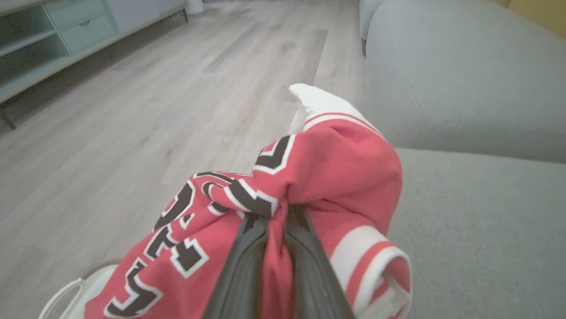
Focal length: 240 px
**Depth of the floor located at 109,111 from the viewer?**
About 126.1 centimetres.

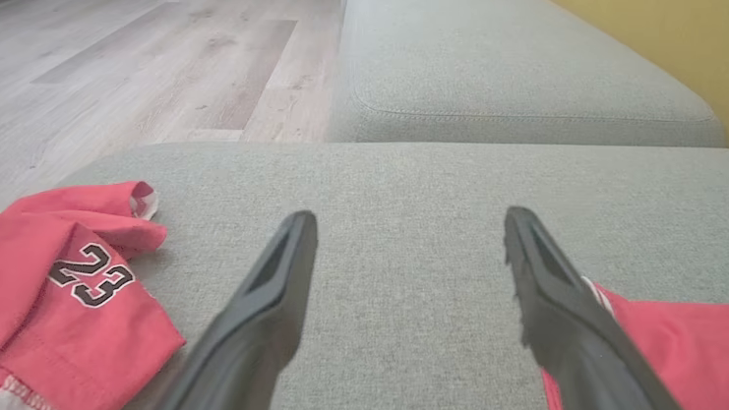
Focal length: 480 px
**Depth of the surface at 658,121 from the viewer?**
About 62.1 centimetres.

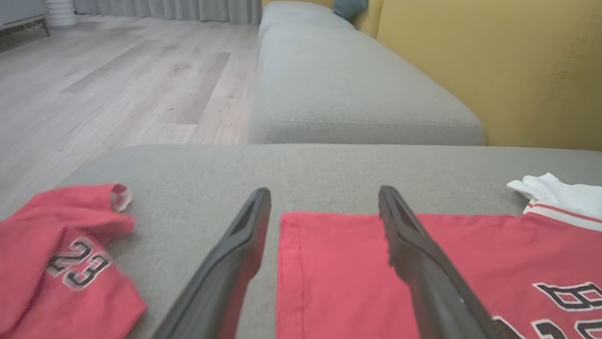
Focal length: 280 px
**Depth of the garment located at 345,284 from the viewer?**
About 22.5 centimetres.

